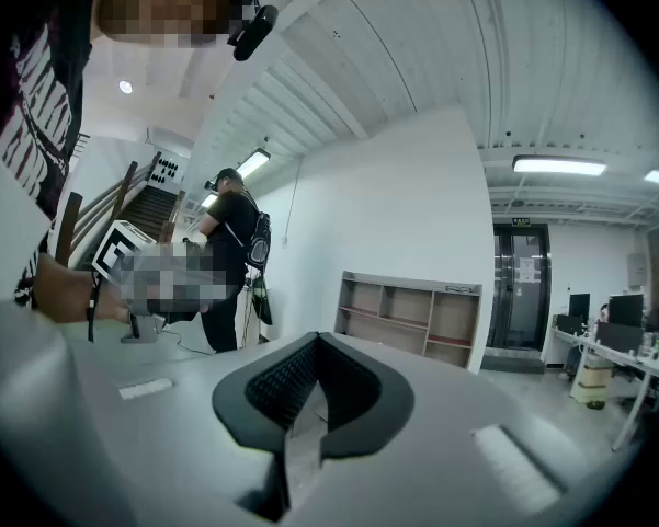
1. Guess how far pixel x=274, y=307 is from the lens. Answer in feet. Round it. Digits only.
6
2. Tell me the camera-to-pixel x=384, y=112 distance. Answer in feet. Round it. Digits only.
4
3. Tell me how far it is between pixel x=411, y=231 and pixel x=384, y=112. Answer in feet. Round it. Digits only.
4
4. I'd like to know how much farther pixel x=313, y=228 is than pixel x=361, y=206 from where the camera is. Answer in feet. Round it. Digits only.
1
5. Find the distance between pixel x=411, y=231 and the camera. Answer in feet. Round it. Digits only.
4
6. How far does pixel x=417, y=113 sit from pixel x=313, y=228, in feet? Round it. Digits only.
5
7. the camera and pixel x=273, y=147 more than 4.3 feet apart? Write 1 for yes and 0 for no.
1
